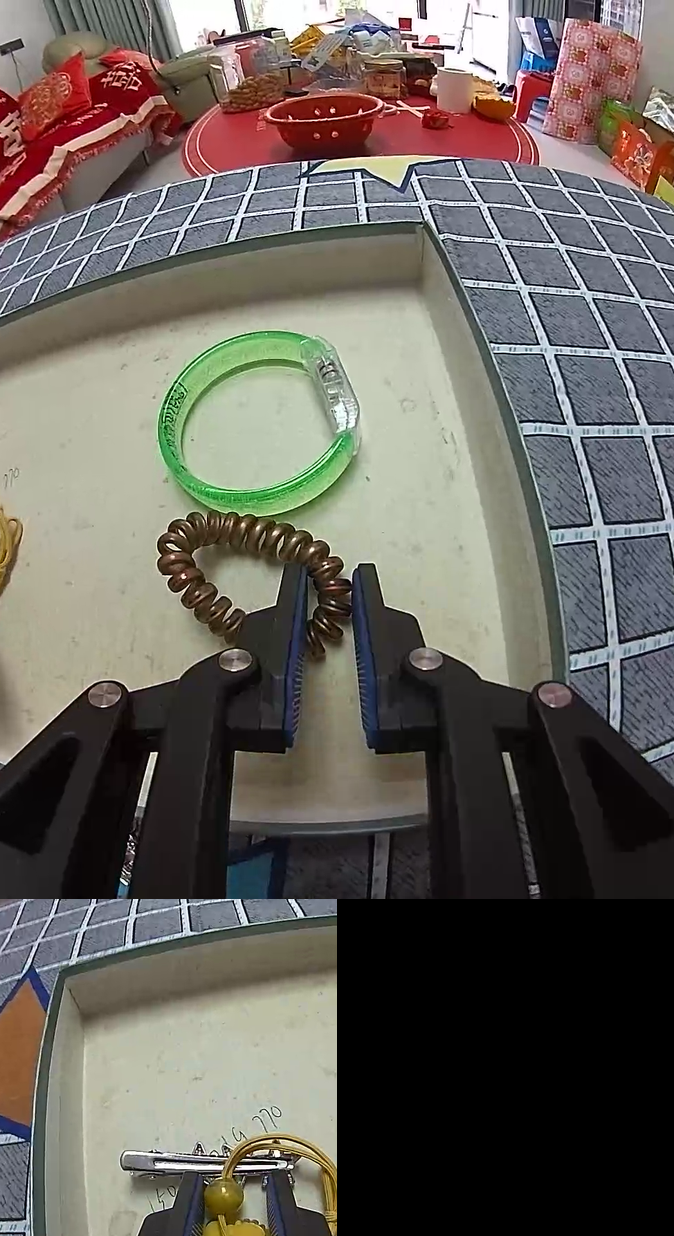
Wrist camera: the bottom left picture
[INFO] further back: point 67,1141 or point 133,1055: point 133,1055
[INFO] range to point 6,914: 32.6 cm
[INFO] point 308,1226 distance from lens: 8.1 cm
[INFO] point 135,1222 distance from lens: 12.9 cm
